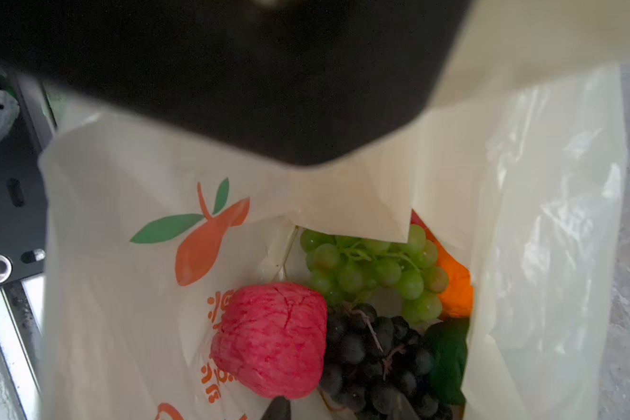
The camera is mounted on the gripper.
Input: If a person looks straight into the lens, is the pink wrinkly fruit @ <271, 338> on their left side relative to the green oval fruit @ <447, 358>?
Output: no
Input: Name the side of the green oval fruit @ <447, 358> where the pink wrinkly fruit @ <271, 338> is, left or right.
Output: left
